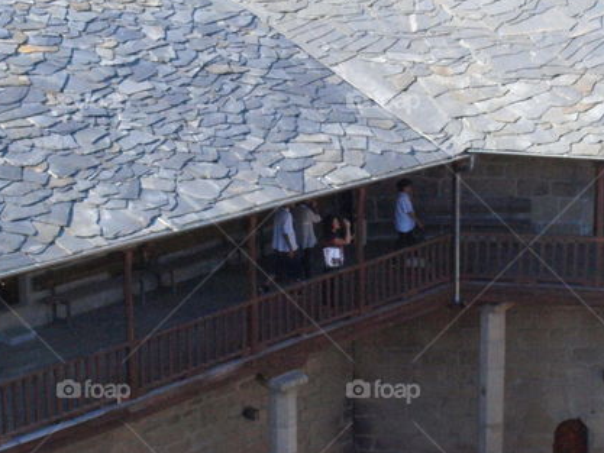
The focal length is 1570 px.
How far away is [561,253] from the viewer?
2060 centimetres

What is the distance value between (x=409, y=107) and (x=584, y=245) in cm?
316

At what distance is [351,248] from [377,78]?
7.61 ft

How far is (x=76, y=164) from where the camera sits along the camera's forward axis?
16578 mm

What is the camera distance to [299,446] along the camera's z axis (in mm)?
22045

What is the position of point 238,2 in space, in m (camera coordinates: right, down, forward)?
(-0.88, -3.09, 21.60)

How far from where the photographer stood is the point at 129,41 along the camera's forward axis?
19.6 metres

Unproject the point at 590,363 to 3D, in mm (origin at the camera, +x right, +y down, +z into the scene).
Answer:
(4108, 1961, 22317)

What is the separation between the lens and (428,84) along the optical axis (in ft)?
66.7

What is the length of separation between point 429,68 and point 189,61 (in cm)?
326

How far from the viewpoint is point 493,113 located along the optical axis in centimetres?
1979

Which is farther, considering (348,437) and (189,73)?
(348,437)

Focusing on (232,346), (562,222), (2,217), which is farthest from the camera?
(562,222)

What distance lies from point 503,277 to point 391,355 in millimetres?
2539

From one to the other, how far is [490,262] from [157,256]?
14.7 feet

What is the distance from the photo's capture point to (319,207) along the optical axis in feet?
69.3

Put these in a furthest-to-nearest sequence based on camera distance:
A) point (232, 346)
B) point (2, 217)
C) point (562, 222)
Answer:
1. point (562, 222)
2. point (232, 346)
3. point (2, 217)

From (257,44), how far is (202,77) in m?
1.63

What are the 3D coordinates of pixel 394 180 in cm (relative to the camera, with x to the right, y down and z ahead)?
(129, -64, 2179)

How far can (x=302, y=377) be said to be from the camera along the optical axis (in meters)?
19.2

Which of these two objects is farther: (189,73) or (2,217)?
(189,73)

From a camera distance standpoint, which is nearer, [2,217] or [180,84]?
[2,217]

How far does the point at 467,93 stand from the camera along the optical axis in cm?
2019
